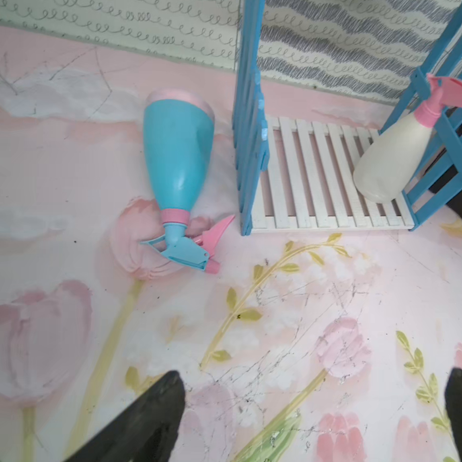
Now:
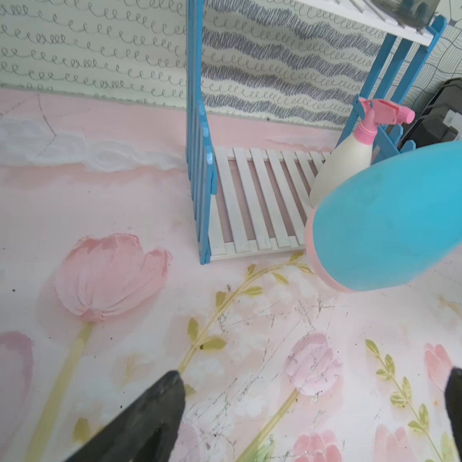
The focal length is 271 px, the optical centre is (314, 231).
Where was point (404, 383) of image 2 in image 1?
[431, 379]
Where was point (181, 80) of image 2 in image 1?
[231, 39]
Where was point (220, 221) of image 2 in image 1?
[263, 194]
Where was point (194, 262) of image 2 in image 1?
[235, 232]
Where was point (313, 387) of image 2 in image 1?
[340, 370]
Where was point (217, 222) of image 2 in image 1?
[260, 195]
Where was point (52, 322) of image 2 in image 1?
[107, 276]
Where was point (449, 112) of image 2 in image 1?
out of view
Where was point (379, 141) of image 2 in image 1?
[438, 123]
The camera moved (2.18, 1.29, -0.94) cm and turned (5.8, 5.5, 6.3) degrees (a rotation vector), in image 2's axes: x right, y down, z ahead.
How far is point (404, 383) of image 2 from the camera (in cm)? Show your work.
Same point in image 1: (431, 379)
Lens distortion: small, but non-square pixels can throw off triangulation
Depth ≈ 36.2 cm
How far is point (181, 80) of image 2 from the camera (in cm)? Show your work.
Same point in image 1: (231, 39)
Lens distortion: small, but non-square pixels can throw off triangulation
Depth ≈ 52.2 cm
